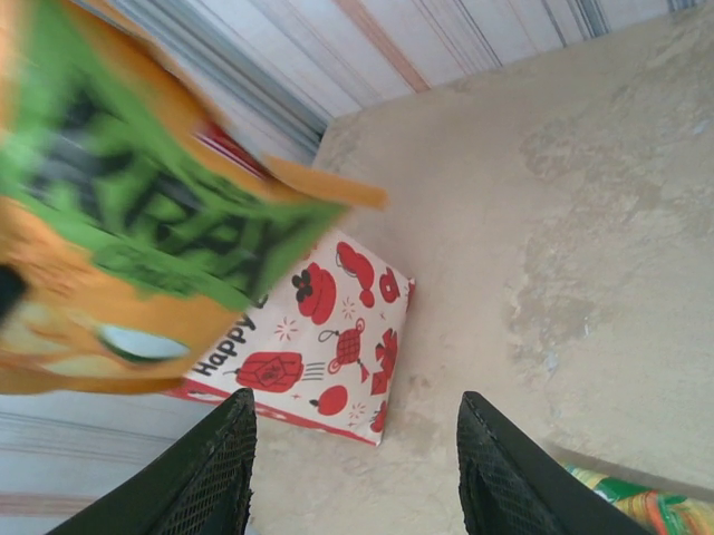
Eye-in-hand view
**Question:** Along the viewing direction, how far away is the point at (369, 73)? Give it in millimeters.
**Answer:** ~728mm

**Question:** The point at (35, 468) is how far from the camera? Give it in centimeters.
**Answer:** ~64.6cm

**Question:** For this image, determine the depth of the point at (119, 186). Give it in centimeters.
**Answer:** ~13.9cm

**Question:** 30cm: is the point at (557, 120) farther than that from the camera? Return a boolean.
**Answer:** True

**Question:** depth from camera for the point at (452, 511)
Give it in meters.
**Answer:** ~0.417m

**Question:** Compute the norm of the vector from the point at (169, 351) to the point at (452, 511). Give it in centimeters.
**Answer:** ~34.1cm

